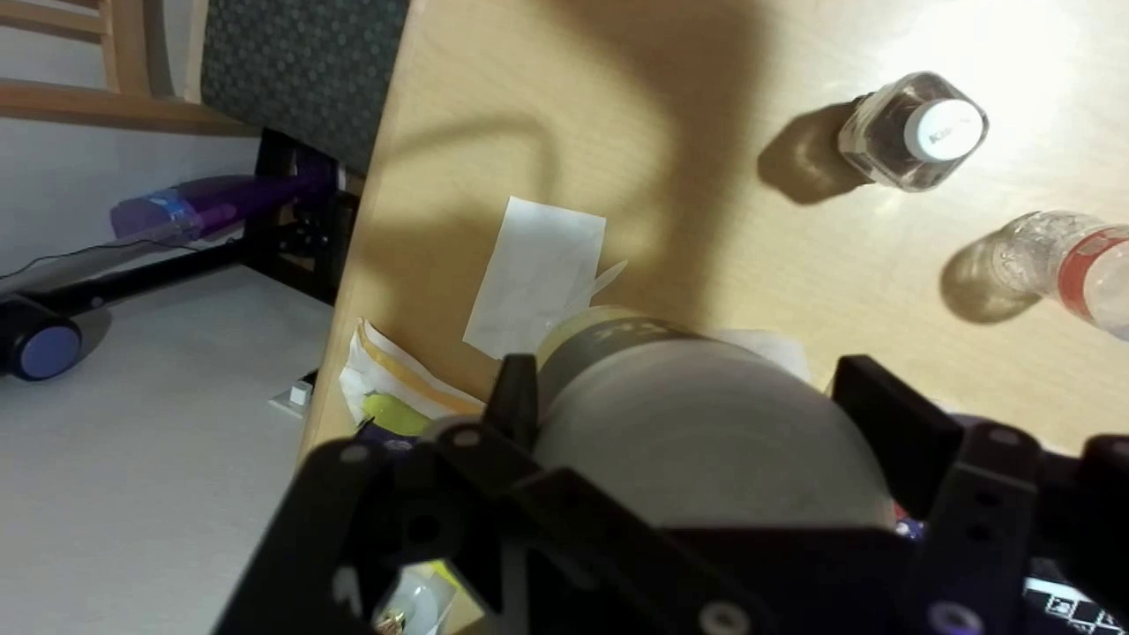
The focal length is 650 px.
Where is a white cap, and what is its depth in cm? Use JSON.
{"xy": [946, 122], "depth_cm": 32.8}
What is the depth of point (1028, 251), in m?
0.504
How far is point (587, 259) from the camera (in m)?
0.617
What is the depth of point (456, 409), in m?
0.672
